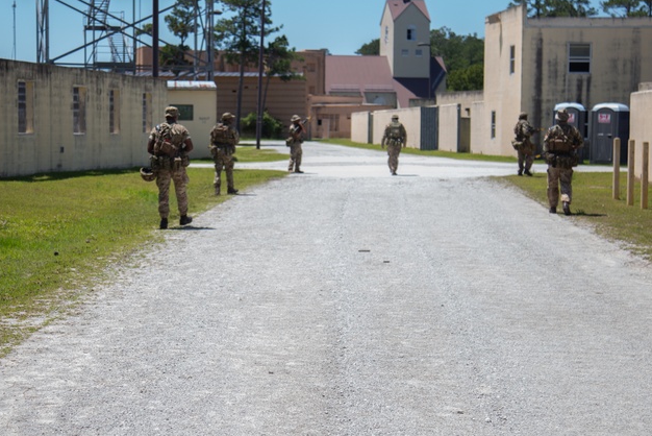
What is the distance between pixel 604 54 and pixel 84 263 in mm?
36352

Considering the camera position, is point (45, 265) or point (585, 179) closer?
point (45, 265)

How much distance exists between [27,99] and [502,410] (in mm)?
24341

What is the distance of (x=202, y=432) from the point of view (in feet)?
20.1

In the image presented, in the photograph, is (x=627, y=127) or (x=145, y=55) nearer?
(x=627, y=127)

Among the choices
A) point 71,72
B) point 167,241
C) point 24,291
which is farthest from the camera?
point 71,72

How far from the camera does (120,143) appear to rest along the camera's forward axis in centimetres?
3457

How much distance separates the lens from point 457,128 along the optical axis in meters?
57.0

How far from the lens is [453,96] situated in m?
61.9

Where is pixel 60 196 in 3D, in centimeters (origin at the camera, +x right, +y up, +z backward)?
(-556, 45, -2326)

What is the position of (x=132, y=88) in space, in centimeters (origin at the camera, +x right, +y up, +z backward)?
(-627, 421, -3603)

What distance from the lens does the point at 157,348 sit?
27.5 feet

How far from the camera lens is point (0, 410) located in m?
6.55

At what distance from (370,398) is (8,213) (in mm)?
13368

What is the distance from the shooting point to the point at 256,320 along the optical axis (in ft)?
31.5

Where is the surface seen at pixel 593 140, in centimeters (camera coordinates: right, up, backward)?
(1047, 305, -4438)

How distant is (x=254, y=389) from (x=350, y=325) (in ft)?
7.64

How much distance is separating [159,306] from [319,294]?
163 centimetres

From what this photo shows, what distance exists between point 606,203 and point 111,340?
51.0 feet

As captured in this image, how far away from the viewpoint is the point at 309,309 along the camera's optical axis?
10.2m

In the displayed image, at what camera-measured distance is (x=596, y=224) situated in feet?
60.0

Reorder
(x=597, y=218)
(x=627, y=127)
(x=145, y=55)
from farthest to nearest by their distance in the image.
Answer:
(x=145, y=55), (x=627, y=127), (x=597, y=218)

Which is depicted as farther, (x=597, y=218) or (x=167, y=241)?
(x=597, y=218)
